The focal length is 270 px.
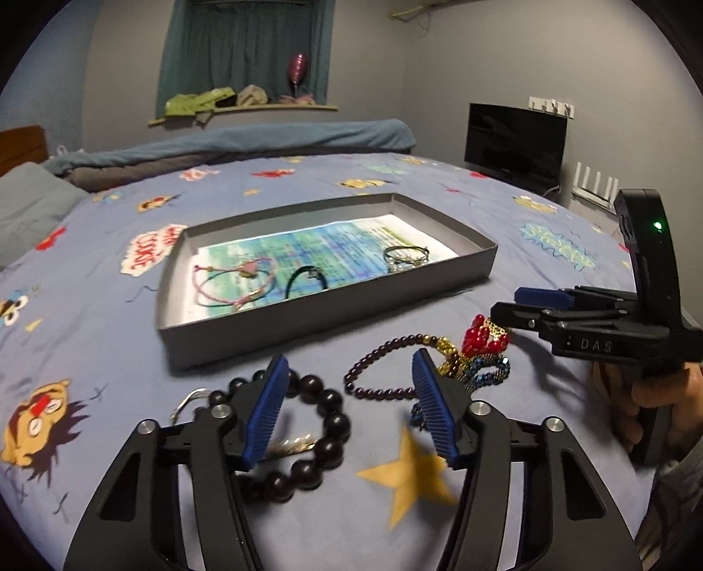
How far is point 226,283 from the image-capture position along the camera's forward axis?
0.23 meters

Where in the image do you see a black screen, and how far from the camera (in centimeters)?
[514, 147], 123.3 centimeters

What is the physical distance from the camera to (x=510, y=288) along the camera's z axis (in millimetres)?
237

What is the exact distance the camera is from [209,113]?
1.55 m

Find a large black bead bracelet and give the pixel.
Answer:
[323,435]

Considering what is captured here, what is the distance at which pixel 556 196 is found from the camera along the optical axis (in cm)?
113.3

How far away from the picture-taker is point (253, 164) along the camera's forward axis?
2.827 ft

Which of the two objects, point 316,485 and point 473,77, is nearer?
point 316,485

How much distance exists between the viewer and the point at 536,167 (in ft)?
3.77

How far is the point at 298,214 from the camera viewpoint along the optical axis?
12.92 inches

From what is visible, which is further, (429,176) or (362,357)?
(429,176)

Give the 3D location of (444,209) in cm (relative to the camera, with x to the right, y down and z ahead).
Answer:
(16.4, -14.4, 44.5)

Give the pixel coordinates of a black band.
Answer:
[307, 278]

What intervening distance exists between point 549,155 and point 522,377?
1541mm

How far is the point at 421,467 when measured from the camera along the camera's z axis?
106mm

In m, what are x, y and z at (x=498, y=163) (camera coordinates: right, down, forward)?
(0.910, -0.794, 1.377)

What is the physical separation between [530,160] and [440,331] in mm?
1572

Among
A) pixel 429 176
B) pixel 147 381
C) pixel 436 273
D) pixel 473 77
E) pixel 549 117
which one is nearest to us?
pixel 147 381

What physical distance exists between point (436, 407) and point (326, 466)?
2.45 inches

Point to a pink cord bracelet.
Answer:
[237, 281]

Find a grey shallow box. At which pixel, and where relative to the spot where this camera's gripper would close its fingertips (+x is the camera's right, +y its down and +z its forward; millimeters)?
(334, 303), offset (-11, -27, 46)

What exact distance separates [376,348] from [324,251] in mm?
147

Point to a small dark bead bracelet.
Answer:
(382, 374)
